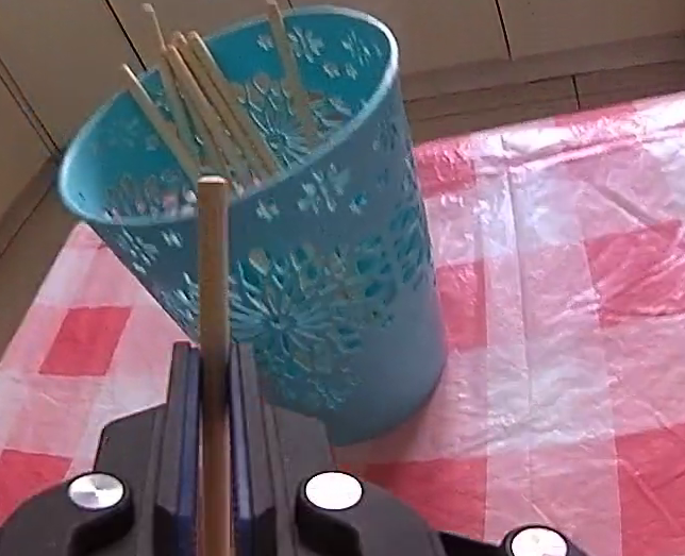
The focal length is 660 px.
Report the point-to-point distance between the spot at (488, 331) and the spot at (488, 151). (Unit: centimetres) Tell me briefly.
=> Roughly 13 cm in a straight line.
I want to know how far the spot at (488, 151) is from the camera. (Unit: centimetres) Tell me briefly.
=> 40 cm.
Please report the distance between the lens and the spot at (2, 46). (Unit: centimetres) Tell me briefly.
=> The spot at (2, 46) sits about 130 cm away.
